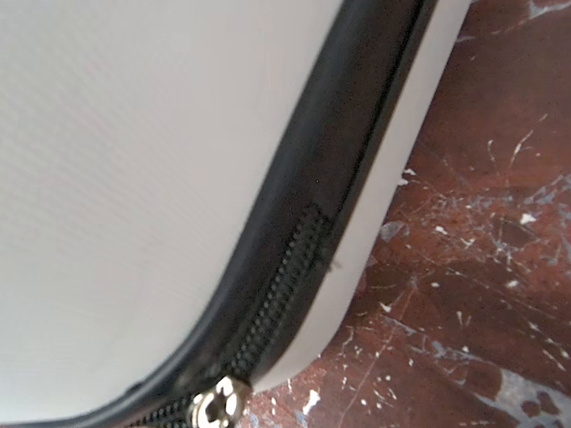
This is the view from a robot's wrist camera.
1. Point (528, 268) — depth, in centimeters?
Around 17.2 centimeters.
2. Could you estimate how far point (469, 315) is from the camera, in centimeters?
Point (469, 315) sits about 17.3 centimeters away.
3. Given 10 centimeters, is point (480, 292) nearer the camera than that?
No
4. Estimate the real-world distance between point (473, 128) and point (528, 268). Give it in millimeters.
approx 60 millimeters
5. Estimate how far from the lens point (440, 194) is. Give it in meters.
Depth: 0.190 meters.
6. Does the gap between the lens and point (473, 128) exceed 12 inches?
No
